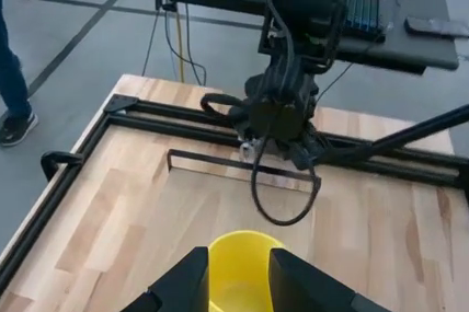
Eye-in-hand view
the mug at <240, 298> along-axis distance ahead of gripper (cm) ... 22.6
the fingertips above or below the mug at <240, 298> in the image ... above
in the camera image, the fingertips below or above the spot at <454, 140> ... below
